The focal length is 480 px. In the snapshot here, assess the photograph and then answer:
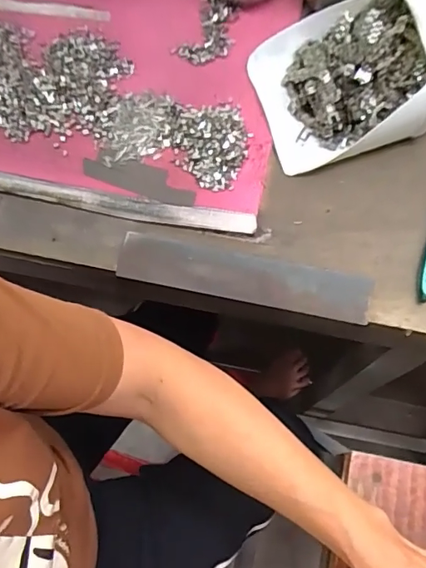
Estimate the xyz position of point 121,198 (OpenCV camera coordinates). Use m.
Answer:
(-0.094, -0.081, 0.507)

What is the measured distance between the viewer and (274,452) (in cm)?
34.0

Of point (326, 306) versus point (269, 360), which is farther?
point (269, 360)

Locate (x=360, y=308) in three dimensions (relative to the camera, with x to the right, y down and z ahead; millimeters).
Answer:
(141, 29, 459)

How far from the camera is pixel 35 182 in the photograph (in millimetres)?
510

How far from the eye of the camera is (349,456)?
45.0 centimetres

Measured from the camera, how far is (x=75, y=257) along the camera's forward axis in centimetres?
49.5

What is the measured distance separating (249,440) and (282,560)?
2.543 feet

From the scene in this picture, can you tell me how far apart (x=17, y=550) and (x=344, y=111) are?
1.601 feet

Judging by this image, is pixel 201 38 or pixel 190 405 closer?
pixel 190 405

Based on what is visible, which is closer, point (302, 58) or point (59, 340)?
point (59, 340)

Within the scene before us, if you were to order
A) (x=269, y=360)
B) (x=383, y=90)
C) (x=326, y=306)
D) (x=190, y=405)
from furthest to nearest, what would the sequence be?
(x=269, y=360)
(x=383, y=90)
(x=326, y=306)
(x=190, y=405)

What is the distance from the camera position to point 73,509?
0.444 meters

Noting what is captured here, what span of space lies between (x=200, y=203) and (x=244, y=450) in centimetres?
25.9

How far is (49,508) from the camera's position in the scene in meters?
0.316

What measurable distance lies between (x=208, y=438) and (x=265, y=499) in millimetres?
64

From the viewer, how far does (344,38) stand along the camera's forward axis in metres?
0.522

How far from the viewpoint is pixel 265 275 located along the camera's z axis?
1.568 feet

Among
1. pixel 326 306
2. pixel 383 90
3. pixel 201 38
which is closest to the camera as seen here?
pixel 326 306

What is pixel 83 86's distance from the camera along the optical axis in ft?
1.798

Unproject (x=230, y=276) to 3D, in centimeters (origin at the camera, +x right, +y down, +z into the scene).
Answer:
(1.8, -0.2, 47.9)

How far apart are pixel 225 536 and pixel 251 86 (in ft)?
1.664

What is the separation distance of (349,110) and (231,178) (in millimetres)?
136
